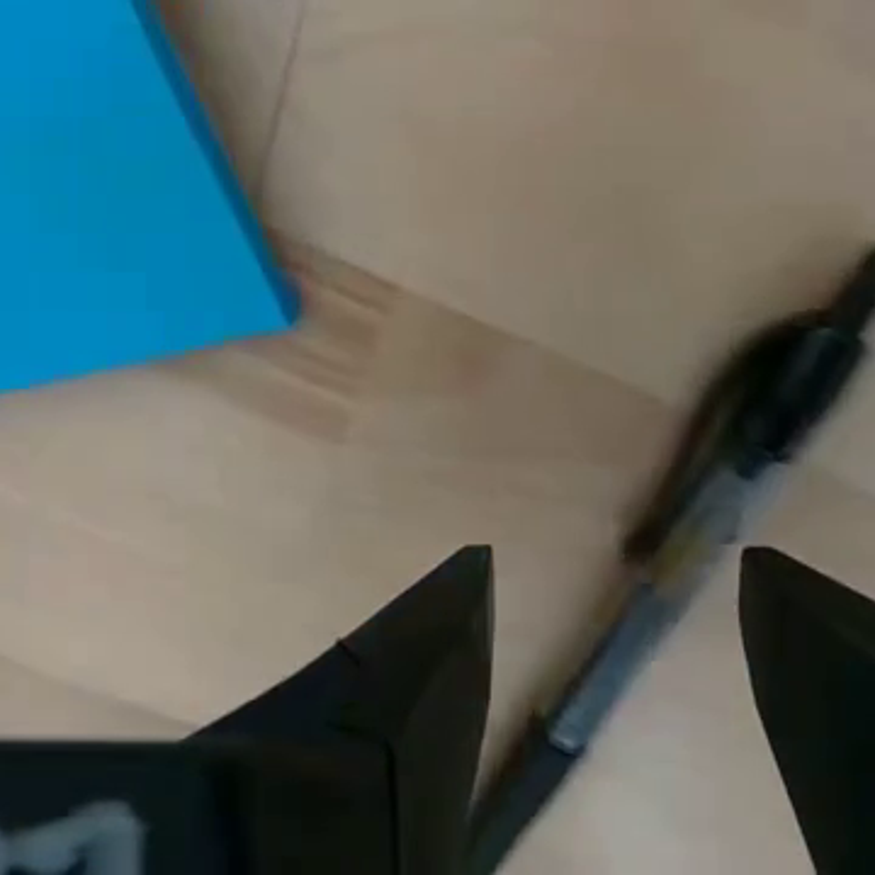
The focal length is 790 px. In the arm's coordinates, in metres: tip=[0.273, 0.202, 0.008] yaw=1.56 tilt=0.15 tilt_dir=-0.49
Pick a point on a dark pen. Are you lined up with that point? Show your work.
Dark pen: at (732, 475)
Where the gripper would land: (611, 526)
Offset right in the image ≈ 0.016 m
Offset up in the image ≈ 0.014 m
Image right, in the arm's axes = (cos(yaw), sin(yaw)) = (cos(1.56), sin(1.56)) = (0.011, 1.000)
Image up, in the arm's axes = (-sin(yaw), cos(yaw)) = (-1.000, 0.011)
Move = offset right × image right + offset up × image up = 0.016 × (0.011, 1.000) + 0.014 × (-1.000, 0.011) = (-0.014, 0.016) m
Target = tip + move = (0.273, 0.202) + (-0.014, 0.016) = (0.259, 0.218) m
Distance to move = √((-0.014)² + 0.016²) = 0.021 m
Lined up (within 0.02 m)? 0.021 ≥ 0.02, so no
